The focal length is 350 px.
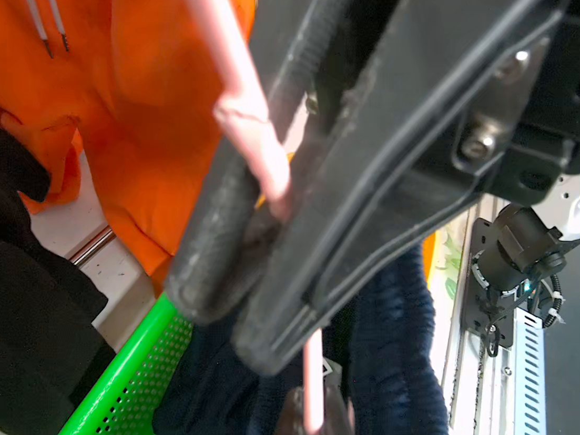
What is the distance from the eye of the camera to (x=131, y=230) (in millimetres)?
425

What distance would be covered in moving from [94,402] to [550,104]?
32.6 centimetres

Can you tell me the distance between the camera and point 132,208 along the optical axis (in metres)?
0.416

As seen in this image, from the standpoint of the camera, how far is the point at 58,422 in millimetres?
264

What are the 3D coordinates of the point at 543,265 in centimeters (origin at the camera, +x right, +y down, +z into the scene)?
(31.3, 5.5, 41.3)

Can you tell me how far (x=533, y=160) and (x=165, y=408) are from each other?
1.177 ft

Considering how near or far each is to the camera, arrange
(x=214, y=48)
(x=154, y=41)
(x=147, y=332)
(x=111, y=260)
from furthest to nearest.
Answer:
(x=111, y=260) > (x=147, y=332) > (x=154, y=41) > (x=214, y=48)

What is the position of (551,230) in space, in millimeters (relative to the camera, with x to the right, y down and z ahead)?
(302, 14, 386)

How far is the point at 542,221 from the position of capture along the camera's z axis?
1.274 ft

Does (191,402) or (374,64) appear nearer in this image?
(374,64)

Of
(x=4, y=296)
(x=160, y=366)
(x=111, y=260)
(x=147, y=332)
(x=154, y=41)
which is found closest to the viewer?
(x=4, y=296)

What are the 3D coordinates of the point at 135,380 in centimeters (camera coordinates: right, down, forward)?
(-13.0, 12.9, 31.5)

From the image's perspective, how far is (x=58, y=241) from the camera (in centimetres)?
46.1

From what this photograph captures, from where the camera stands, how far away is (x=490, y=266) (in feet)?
1.565

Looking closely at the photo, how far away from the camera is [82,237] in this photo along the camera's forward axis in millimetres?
468

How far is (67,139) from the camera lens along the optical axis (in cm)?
44.2

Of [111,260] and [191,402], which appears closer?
[191,402]

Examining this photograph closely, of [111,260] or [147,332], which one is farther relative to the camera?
[111,260]

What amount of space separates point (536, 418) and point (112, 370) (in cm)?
47.0

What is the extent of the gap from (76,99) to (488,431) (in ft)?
1.921

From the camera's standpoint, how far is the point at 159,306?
329mm

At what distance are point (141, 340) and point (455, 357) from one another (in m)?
0.370

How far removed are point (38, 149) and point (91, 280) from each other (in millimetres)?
157
